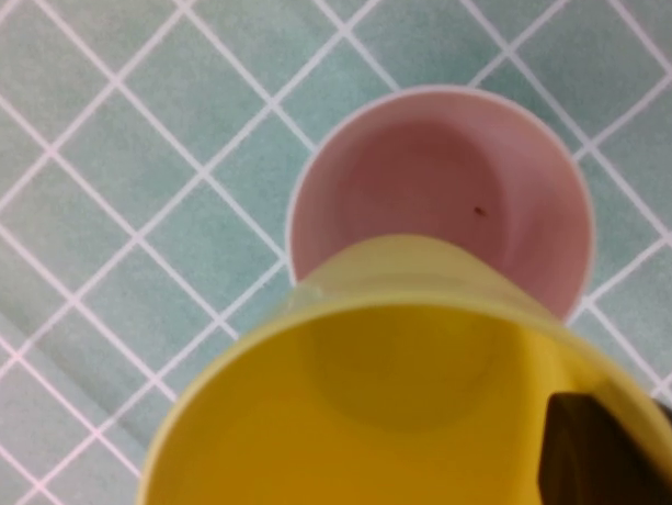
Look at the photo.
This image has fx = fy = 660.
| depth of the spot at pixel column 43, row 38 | 27 centimetres |
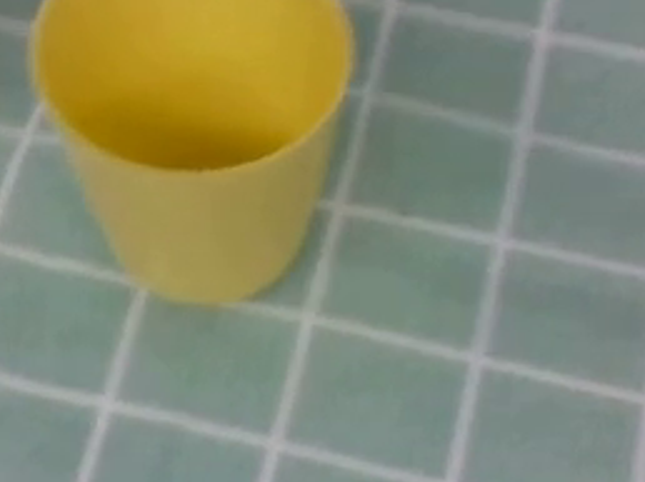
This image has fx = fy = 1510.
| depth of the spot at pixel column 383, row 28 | 49 centimetres |
